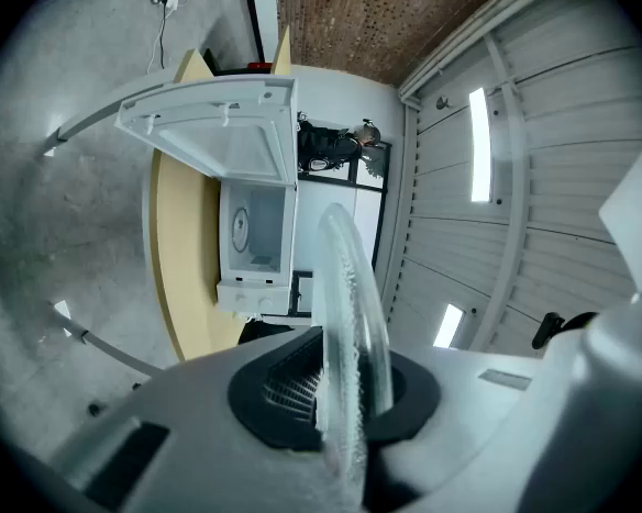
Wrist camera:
**Find the distance between the spot at column 429, row 323 and the camera.**
6.6 feet

**Say which is nearer to the lens: the spot at column 338, row 181 or the spot at column 449, row 144.**
the spot at column 449, row 144

**Which of the spot at column 442, row 174 and the spot at column 358, row 207 is the camera farther from?**
the spot at column 358, row 207

**Please report the distance between the lens and the spot at column 276, row 178.**
1.3 feet

**Tell me how far into the scene the spot at column 388, row 159 sits, measured from the camera.**
8.8 feet

**What's the straight distance from the spot at column 442, row 174 over to the spot at column 449, row 144?**
1.4 feet

**Distance between the spot at column 358, row 207 and the spot at column 276, row 178 please**
8.7 feet

**what's the real distance the spot at column 388, row 159 to the spot at column 429, row 323**
9.3 feet

